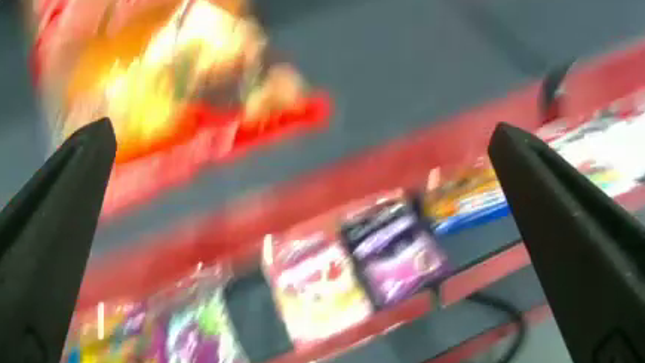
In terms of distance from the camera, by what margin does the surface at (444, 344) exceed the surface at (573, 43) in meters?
Approximately 0.686 metres.
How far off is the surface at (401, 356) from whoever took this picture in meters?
Close to 1.045 metres.
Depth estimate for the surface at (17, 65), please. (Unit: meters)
I'd estimate 0.375 metres.
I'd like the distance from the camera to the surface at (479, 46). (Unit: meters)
About 0.381 metres.
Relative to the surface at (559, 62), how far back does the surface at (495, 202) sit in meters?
That's about 0.380 metres.
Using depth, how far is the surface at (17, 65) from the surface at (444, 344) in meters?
roughly 0.955 metres
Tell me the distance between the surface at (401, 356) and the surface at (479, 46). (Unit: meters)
0.809 metres or so.
